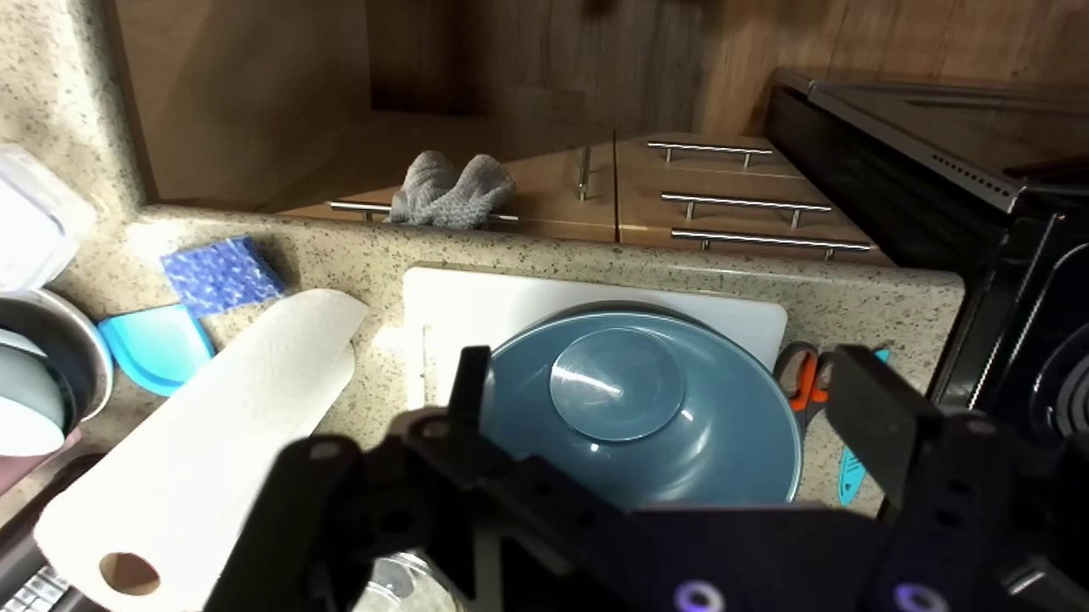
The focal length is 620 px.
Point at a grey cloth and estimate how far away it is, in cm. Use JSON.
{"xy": [440, 198], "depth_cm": 65.8}
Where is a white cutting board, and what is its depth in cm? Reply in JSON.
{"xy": [470, 308], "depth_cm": 61.0}
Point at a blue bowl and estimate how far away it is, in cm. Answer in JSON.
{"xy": [633, 398], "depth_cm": 63.3}
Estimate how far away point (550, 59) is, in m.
1.28
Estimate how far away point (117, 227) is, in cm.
60.9
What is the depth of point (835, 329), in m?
0.59
